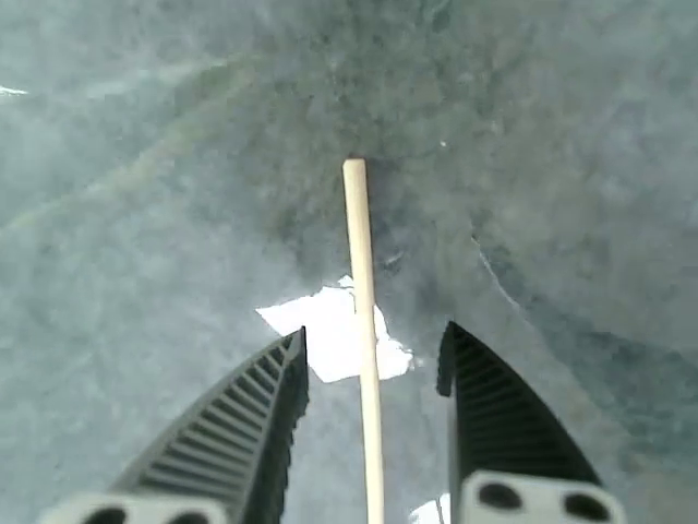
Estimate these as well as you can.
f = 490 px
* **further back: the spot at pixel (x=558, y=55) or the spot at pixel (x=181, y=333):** spot at pixel (x=181, y=333)
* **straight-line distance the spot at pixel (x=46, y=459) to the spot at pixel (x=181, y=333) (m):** 0.070
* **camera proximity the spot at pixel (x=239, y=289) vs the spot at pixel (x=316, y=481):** spot at pixel (x=239, y=289)
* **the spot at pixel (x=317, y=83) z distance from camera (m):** 0.128
